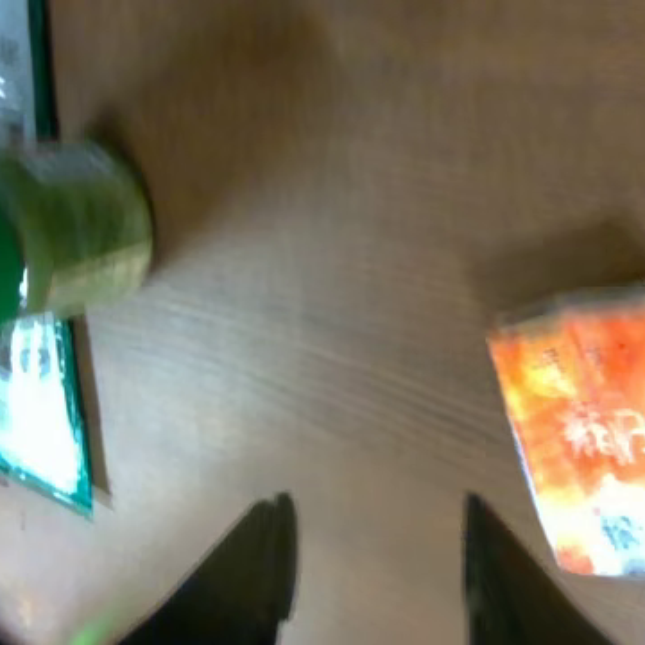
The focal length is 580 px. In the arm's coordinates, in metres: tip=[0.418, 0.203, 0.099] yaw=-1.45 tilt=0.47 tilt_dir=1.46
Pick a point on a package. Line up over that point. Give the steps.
Package: pixel (595, 357)
Going straight down, the gripper lands at: (493, 366)
Gap right in the picture ~ 0.026 m
Gap up in the picture ~ 0.009 m
Picture right, in the arm's axes = (cos(yaw), sin(yaw)) = (cos(-1.45), sin(-1.45)) = (0.121, -0.993)
Picture up, in the arm's axes = (-sin(yaw), cos(yaw)) = (0.993, 0.121)
Move = gap right * picture right + gap up * picture up = 0.026 * (0.121, -0.993) + 0.009 * (0.993, 0.121) = (0.012, -0.025) m
Target = tip + move = (0.418, 0.203) + (0.012, -0.025) = (0.430, 0.178) m
Distance to move = sqrt(0.012**2 + (-0.025)**2) = 0.028 m
Lined up before moving (within 0.02 m)? 0.028 >= 0.02, so no
